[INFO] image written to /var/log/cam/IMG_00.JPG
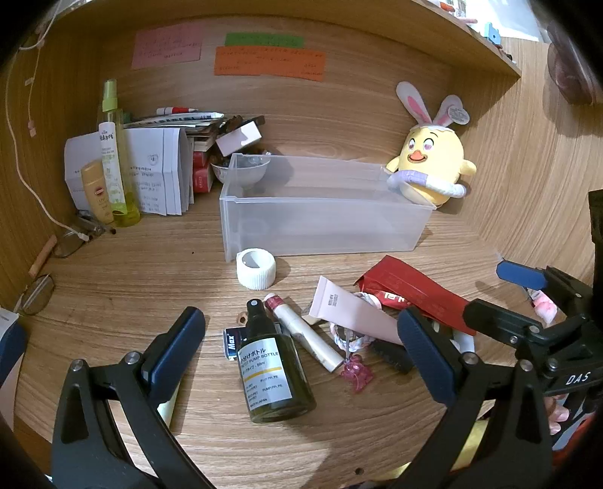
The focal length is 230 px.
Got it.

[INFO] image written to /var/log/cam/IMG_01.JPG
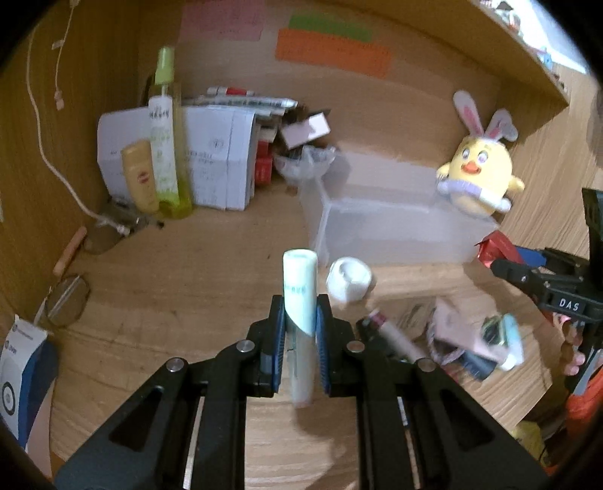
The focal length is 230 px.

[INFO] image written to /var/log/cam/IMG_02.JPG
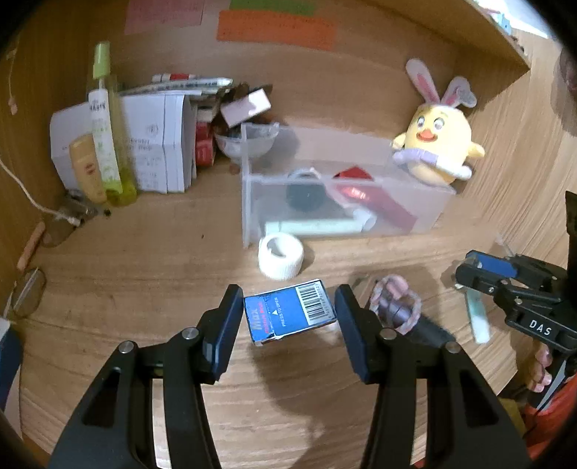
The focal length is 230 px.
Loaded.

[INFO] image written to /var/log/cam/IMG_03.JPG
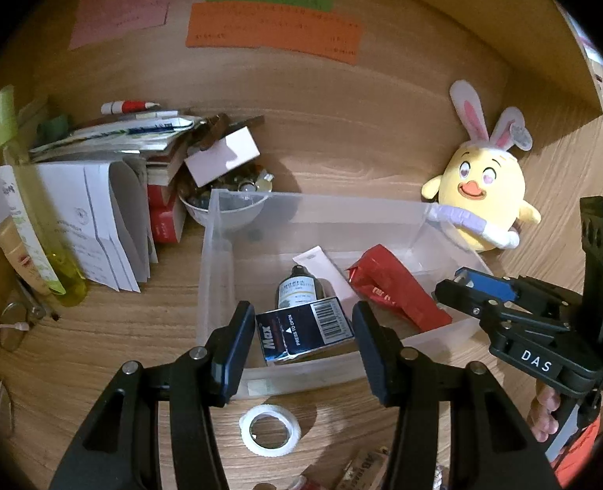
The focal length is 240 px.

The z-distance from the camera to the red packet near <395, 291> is twenty-three centimetres.
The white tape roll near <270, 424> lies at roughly fourteen centimetres from the camera.
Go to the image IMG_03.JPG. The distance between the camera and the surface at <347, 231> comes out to twenty-seven centimetres.
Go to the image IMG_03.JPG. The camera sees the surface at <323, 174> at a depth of thirty-four centimetres.
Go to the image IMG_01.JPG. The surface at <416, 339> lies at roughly eighteen centimetres from the camera.
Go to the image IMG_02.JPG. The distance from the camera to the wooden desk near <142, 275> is eighteen centimetres.
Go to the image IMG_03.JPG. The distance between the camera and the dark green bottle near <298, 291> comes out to seventeen centimetres.
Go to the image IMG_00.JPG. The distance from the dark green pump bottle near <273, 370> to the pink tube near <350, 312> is six centimetres.
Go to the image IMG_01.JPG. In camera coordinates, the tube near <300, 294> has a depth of ten centimetres.
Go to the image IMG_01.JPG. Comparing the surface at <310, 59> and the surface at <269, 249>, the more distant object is the surface at <310, 59>.
